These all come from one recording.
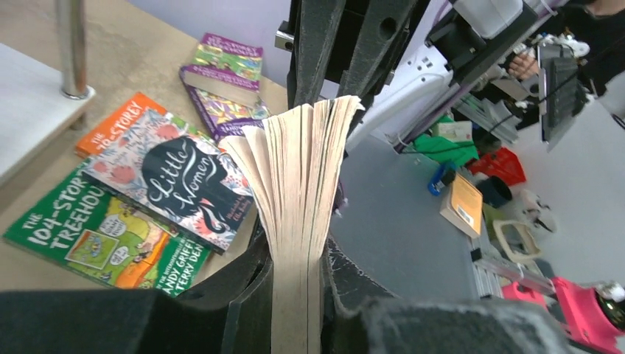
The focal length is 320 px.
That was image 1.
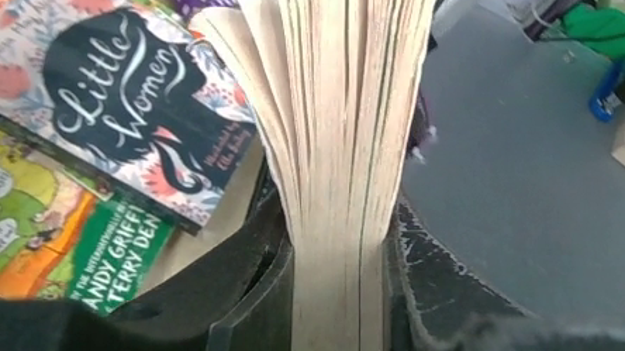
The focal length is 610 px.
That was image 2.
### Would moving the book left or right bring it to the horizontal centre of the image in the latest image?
Right

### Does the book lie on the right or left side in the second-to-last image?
Left

